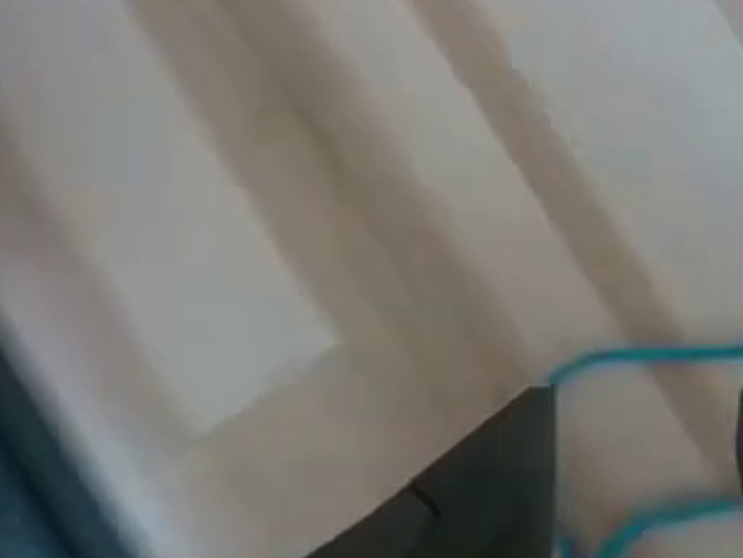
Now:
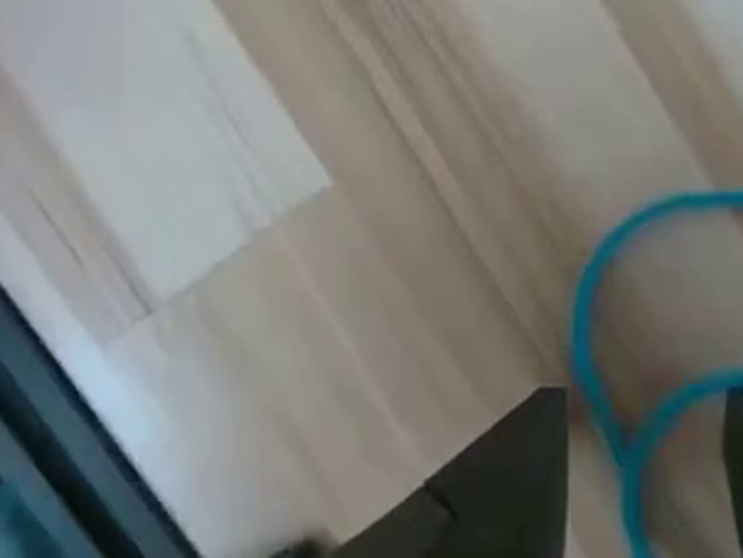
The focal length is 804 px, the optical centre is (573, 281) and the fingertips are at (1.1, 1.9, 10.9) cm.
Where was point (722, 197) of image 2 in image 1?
[638, 353]
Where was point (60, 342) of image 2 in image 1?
[110, 474]
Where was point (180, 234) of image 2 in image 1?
[220, 381]
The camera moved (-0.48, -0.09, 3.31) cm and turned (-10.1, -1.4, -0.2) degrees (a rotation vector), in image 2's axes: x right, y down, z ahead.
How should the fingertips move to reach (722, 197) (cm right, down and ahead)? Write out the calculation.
Match in image 1: (638, 353)
Lens distortion: small
Without the rotation = (638, 353) rotated by (10.1, 1.4, 0.2) degrees = (658, 211)
Parallax in x = 658 - 722 = -64 px
Pixels from centre = 658 - 573 = 85 px
Depth = (focal length · move right - pixels from centre · move ahead) / parallax = (804 · (-0.48) - 85 · 3.31) / (-64) = (-385.92 - 281.35) / (-64) = -667.27 / (-64) = 10.4 cm
Right of the camera = (x - centre x) · depth / focal length = (722 - 573) · 10.4 / 804 = 1.9 cm
Down from the camera = (y - centre y) · depth / focal length = (197 - 281) · 10.4 / 804 = -1.1 cm
From the fingertips = (right, down, depth) - fingertips = (1.9, -1.1, 10.4) - (1.1, 1.9, 10.9) = (0.8, -3.0, -0.5) cm
Between the fingers? no
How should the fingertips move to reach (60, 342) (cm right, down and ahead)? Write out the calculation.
Match in image 1: (110, 474)
Lens distortion: small
Without the rotation = (110, 474) rotated by (10.1, 1.4, 0.2) degrees = (147, 326)
Parallax in x = 147 - 60 = 87 px
Pixels from centre = 147 - 573 = -426 px
Depth = (focal length · move right - pixels from centre · move ahead) / parallax = (804 · (-0.48) - (-426) · 3.31) / 87 = (-385.92 - (-1410.06)) / 87 = 1024.14 / 87 = 11.8 cm
Right of the camera = (x - centre x) · depth / focal length = (60 - 573) · 11.8 / 804 = -7.5 cm
Down from the camera = (y - centre y) · depth / focal length = (342 - 281) · 11.8 / 804 = 0.9 cm
From the fingertips = (right, down, depth) - fingertips = (-7.5, 0.9, 11.8) - (1.1, 1.9, 10.9) = (-8.6, -1.0, 0.9) cm
Between the fingers? no
